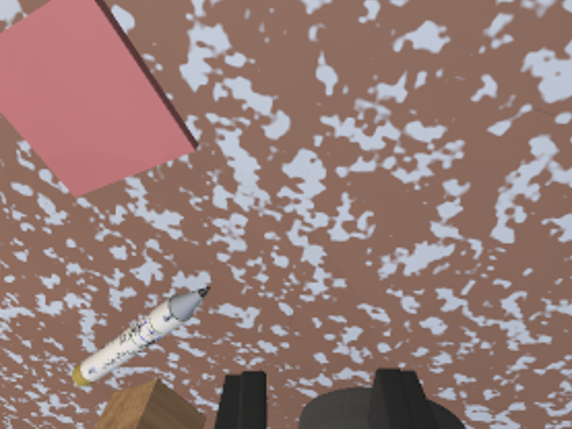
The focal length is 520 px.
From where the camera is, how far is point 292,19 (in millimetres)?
148

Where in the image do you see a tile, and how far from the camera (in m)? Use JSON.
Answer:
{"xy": [79, 93], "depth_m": 0.171}

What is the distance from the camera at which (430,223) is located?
18.3cm

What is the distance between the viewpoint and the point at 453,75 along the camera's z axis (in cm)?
14.9

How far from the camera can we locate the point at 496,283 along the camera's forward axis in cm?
19.4

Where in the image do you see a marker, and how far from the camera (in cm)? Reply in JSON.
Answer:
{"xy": [139, 337], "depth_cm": 23.9}

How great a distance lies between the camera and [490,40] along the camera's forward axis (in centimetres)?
14.2

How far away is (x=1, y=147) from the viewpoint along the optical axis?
19.8cm

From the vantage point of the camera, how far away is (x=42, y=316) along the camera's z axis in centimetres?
26.7

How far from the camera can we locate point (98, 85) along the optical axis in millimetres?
168
